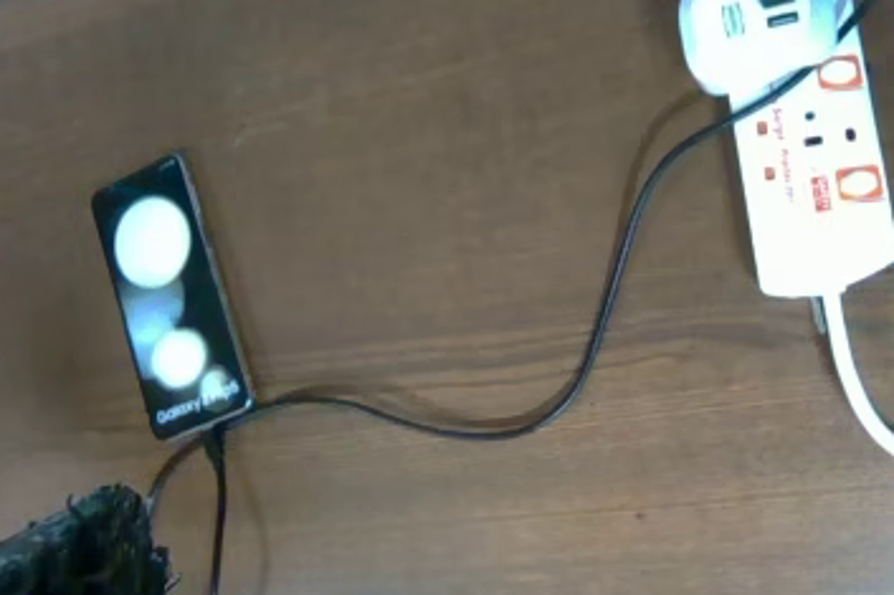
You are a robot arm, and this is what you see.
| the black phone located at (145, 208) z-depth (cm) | 51 |
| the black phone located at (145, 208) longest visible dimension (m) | 0.16 |
